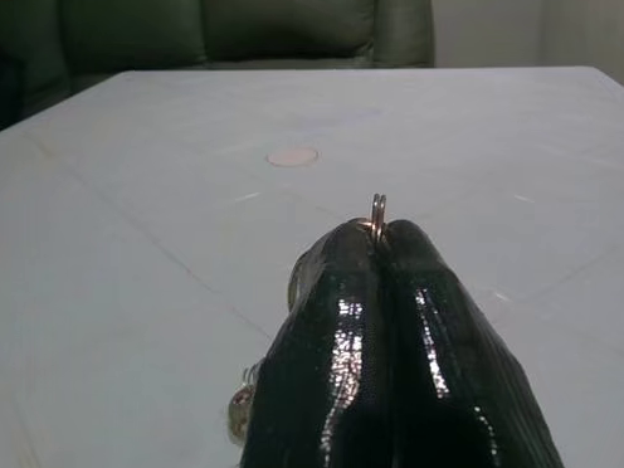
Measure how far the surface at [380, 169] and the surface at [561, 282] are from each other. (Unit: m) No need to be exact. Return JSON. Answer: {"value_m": 0.20}
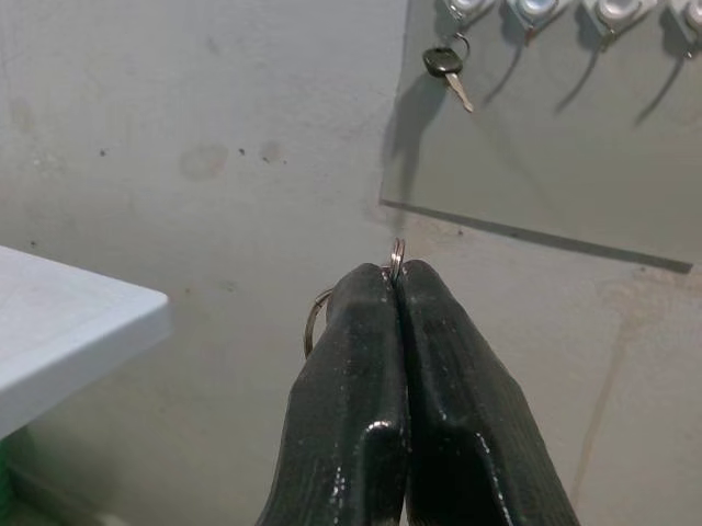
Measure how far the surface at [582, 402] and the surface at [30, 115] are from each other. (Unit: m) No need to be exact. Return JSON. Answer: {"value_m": 0.82}
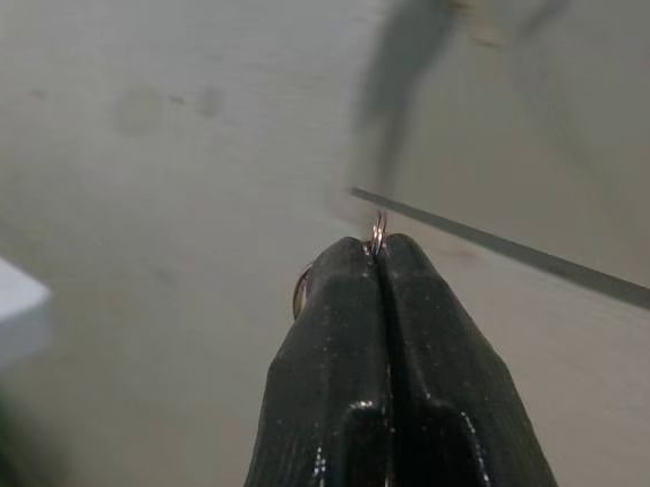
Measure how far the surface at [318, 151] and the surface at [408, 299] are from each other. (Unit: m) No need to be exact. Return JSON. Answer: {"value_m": 0.26}
